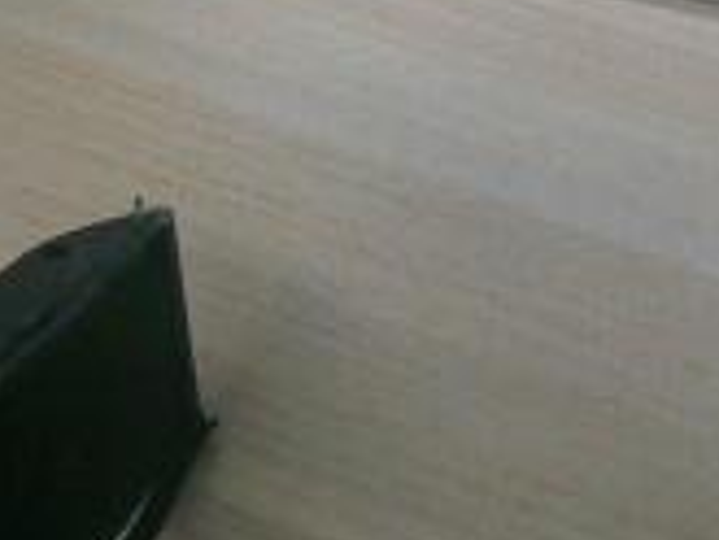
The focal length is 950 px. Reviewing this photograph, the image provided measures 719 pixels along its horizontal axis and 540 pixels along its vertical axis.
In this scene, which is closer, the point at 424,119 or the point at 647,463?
the point at 647,463

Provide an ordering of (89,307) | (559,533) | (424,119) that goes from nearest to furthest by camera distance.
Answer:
(89,307) → (559,533) → (424,119)

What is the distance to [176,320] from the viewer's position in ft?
0.272

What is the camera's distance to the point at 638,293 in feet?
0.326

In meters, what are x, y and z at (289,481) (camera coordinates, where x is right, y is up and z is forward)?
(-0.006, -0.021, 0.100)

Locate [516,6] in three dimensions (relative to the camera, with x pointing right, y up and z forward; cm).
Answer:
(2.0, 3.3, 11.6)

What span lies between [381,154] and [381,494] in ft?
0.126

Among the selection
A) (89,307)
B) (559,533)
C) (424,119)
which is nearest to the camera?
(89,307)

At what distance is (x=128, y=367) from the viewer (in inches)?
3.01

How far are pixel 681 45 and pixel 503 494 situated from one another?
5.8cm

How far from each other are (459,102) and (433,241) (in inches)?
0.72

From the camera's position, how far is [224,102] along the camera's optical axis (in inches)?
4.68

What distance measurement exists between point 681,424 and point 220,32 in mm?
74

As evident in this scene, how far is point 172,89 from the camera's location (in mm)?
121

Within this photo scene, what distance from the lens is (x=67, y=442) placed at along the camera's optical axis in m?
0.070

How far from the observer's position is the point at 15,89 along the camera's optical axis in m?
0.125

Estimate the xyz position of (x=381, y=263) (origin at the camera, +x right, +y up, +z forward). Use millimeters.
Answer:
(3, 1, 107)

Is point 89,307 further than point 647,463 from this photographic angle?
No

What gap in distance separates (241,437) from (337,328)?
0.56 inches

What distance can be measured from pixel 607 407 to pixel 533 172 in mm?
28

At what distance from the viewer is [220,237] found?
112mm

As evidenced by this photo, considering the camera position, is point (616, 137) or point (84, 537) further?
point (616, 137)

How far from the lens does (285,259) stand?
4.30 inches
